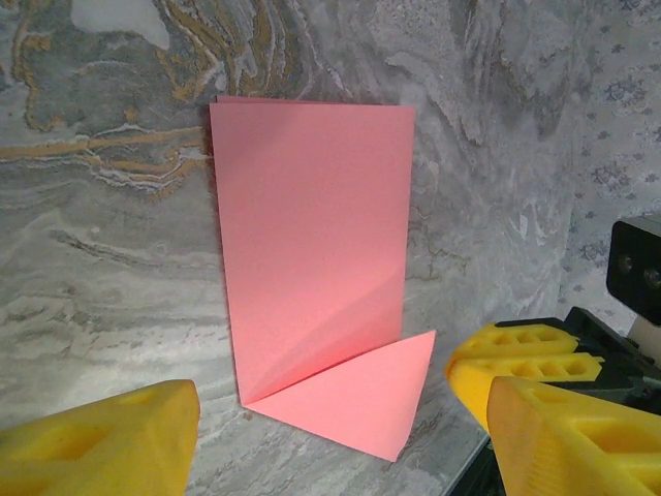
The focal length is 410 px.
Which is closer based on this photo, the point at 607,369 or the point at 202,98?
the point at 202,98

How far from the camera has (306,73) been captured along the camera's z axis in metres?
0.138

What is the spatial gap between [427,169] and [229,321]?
0.442ft

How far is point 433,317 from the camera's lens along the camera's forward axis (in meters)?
0.252

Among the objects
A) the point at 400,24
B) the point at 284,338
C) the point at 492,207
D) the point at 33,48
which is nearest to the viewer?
the point at 33,48

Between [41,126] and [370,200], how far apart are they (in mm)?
119

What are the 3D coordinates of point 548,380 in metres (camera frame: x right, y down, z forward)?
(0.091, 0.056, 0.172)

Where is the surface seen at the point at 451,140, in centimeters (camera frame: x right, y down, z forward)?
(6.7, -6.2, 23.2)

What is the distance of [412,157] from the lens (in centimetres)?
20.1

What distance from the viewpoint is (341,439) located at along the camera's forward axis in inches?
7.42

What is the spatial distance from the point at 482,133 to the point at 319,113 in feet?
0.531

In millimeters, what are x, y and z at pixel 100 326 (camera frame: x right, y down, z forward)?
(-58, 19, 99)

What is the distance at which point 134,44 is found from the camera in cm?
9.5

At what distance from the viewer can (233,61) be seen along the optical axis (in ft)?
0.379

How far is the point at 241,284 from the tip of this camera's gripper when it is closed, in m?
0.055

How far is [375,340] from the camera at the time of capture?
0.199 metres

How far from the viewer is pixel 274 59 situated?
4.98 inches

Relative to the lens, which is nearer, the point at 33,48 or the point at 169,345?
the point at 33,48

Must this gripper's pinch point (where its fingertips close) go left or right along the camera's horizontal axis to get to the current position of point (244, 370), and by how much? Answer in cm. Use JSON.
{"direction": "left", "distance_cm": 3.2}

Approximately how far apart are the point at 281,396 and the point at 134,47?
12.1 cm

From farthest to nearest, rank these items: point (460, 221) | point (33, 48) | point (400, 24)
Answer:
point (460, 221) → point (400, 24) → point (33, 48)

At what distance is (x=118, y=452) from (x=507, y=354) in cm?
17.3

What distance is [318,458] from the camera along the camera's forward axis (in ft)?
0.595

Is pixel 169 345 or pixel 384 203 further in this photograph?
pixel 384 203

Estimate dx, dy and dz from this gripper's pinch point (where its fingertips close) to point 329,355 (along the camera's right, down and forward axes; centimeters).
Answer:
(-0.4, 1.1, 8.1)

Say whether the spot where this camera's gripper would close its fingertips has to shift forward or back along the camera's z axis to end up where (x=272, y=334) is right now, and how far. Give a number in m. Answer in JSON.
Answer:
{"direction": "forward", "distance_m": 0.052}

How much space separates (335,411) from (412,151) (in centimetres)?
12.4
